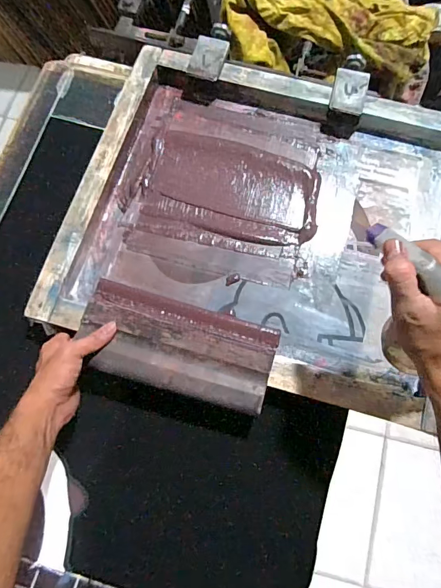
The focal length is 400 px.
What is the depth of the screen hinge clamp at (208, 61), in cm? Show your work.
Edges: (215, 38), (201, 79)
Actual size ≈ 7.0 cm
Size in pixels = sqrt((215 - 201)^2 + (79 - 38)^2) = 43 px
Depth = focal length * actual size / size in pixels = 400 * 7.0 / 43 = 65.1 cm
